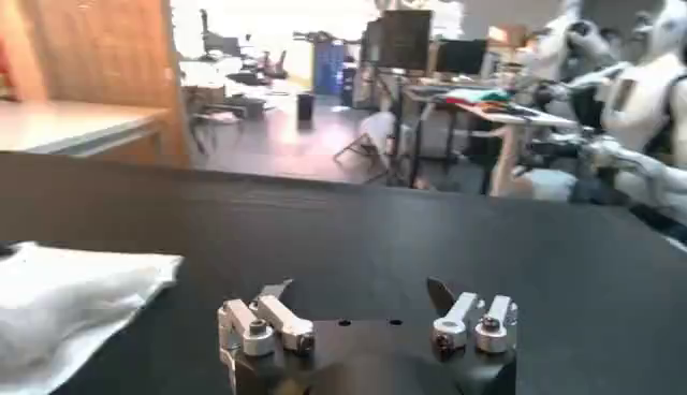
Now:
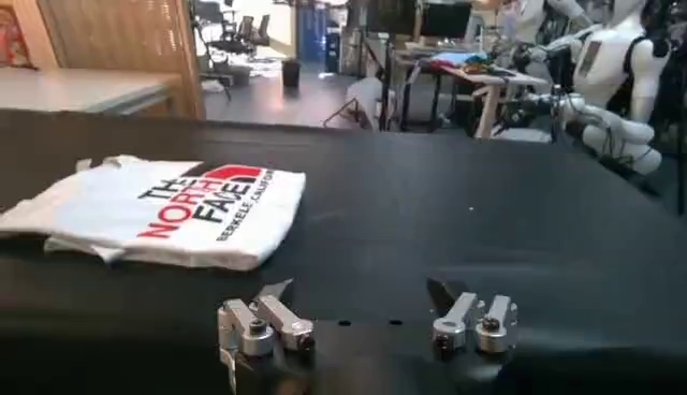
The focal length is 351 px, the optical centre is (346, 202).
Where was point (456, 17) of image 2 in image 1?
[471, 53]
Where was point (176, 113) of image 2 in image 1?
[161, 149]
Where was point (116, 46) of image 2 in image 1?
[108, 79]
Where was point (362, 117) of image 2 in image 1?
[374, 152]
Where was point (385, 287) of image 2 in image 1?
out of view
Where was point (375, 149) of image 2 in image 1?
[363, 216]
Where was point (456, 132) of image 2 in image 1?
[473, 171]
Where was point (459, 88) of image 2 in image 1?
[476, 124]
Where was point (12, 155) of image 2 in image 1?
out of view
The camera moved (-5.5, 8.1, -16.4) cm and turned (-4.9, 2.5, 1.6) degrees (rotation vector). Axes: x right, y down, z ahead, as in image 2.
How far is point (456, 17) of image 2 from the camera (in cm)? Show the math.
Match in image 1: (471, 53)
Lens distortion: small
Corrected for the turn = (471, 53) rotated by (4.9, -2.5, -1.6) degrees = (454, 15)
Parallax in x = 454 - 456 = -2 px, too small to triangulate
Depth ≈ 409.5 cm
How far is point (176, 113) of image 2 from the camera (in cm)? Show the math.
Match in image 1: (161, 149)
Lens distortion: small
Corrected for the turn = (161, 149) rotated by (4.9, -2.5, -1.6) degrees = (136, 122)
Parallax in x = 136 - 176 = -40 px
Pixels from centre = 136 - 346 = -210 px
Depth = (focal length * move right - pixels from centre * move ahead) / parallax = (351 * (-5.5) - (-210) * (-16.4)) / (-40) = (-1930.5 - 3444) / (-40) = -5374.5 / (-40) = 134.4 cm
